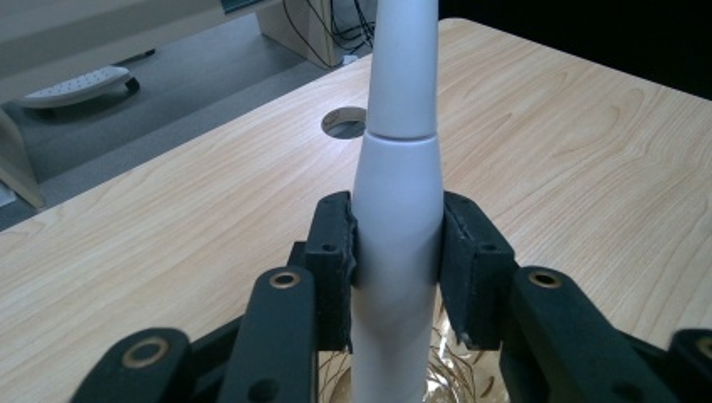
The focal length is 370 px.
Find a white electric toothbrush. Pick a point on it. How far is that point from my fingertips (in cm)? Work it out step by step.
Where the fingertips would meet: at (387, 225), depth ≈ 11.4 cm
White electric toothbrush: at (397, 204), depth ≈ 8.7 cm
Ahead = object depth − fingertip depth = 8.7 − 11.4 = -2.7 cm
Right of the fingertips ≈ 0.0 cm
Down from the fingertips ≈ -0.7 cm
Distance = √(ahead² + right² + down²) = √((-2.7)² + 0.0² + (-0.7)²) = 2.8 cm
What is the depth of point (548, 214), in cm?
25.2
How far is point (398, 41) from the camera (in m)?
0.078
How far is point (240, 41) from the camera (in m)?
1.793
